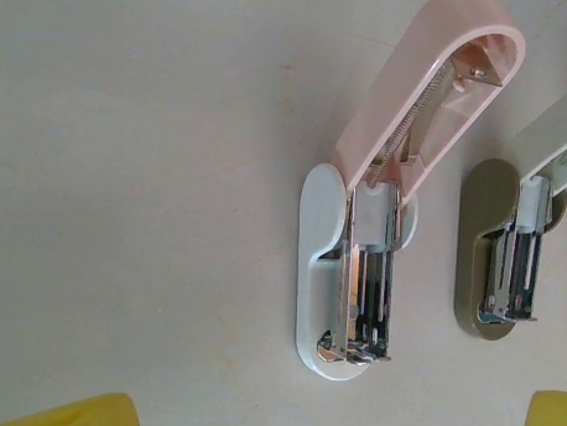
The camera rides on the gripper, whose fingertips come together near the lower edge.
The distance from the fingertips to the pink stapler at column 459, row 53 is 8.2 cm.
